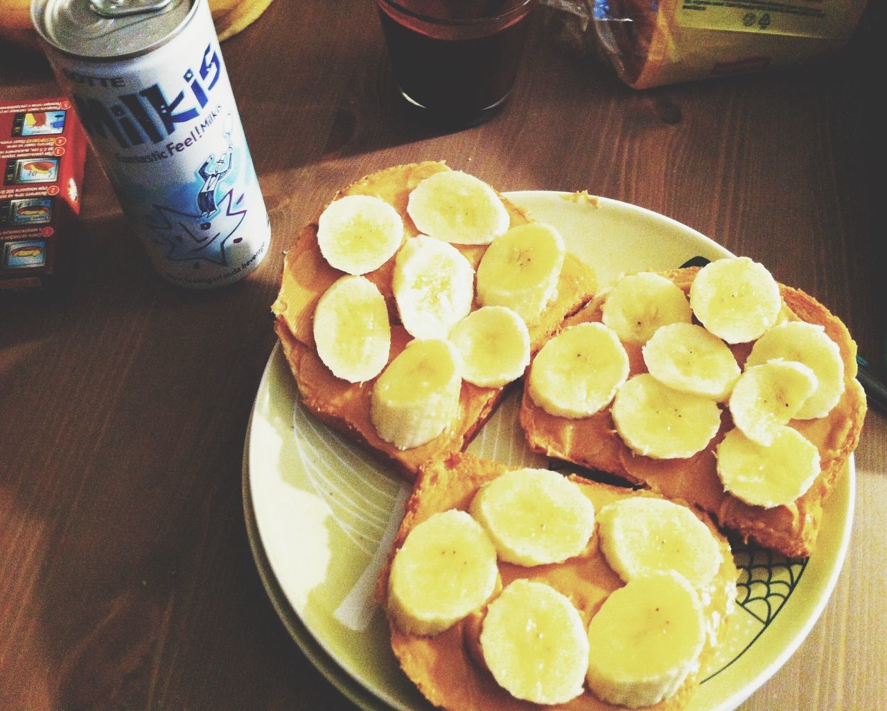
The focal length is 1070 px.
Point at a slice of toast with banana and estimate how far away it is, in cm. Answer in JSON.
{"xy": [712, 399], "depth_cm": 36.8}
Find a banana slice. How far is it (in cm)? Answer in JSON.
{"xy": [645, 640], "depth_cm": 32.1}
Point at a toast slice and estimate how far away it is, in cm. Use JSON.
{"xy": [572, 579], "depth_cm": 34.1}
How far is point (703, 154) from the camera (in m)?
0.47
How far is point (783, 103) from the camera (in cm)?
48.2
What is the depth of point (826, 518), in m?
0.35
